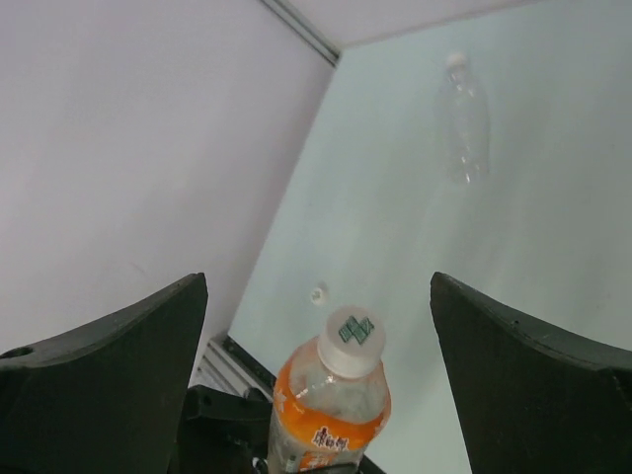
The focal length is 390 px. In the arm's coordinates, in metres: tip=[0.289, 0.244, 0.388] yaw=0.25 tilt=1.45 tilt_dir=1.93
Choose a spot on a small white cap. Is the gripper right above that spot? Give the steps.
Small white cap: pixel (352, 341)
Going straight down, the gripper lands at: (580, 388)
Error right in the image: about -0.016 m
Error up in the image: about -0.013 m (as if seen from straight overhead; perspective puts the point's pixel above the landing spot)
Image right, in the arm's axes = (cos(yaw), sin(yaw)) = (cos(0.25), sin(0.25)) = (0.969, 0.247)
Image up, in the arm's axes = (-sin(yaw), cos(yaw)) = (-0.247, 0.969)
Move = error right * image right + error up * image up = -0.016 * (0.969, 0.247) + (-0.013) * (-0.247, 0.969) = (-0.012, -0.017) m
New position = tip + move = (0.289, 0.244) + (-0.012, -0.017) = (0.277, 0.227) m
Length of the move = sqrt((-0.012)^2 + (-0.017)^2) = 0.021 m
Lined up (within 0.02 m)? 0.021 >= 0.02, so no
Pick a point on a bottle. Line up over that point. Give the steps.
Bottle: pixel (332, 395)
Going straight down, the gripper lands at: (580, 388)
Error right in the image: about -0.039 m
Error up in the image: about -0.033 m
Image right, in the arm's axes = (cos(yaw), sin(yaw)) = (cos(0.25), sin(0.25)) = (0.969, 0.247)
Image up, in the arm's axes = (-sin(yaw), cos(yaw)) = (-0.247, 0.969)
Move = error right * image right + error up * image up = -0.039 * (0.969, 0.247) + (-0.033) * (-0.247, 0.969) = (-0.030, -0.042) m
New position = tip + move = (0.289, 0.244) + (-0.030, -0.042) = (0.259, 0.202) m
Length of the move = sqrt((-0.030)^2 + (-0.042)^2) = 0.052 m
Already lined up (within 0.02 m)? 0.052 >= 0.02, so no
